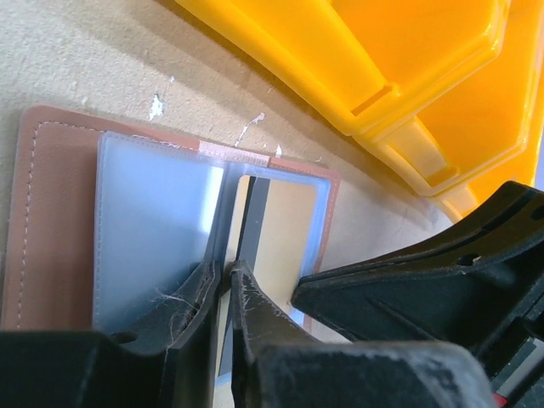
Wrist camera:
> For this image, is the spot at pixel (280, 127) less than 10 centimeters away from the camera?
no
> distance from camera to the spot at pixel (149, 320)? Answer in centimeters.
about 8.1 centimeters
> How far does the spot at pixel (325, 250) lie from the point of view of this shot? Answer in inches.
about 9.0 inches
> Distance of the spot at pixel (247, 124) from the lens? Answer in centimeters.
about 16.2 centimeters
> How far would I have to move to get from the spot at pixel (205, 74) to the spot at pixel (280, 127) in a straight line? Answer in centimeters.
about 5.1 centimeters
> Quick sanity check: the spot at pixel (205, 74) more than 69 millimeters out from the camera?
yes
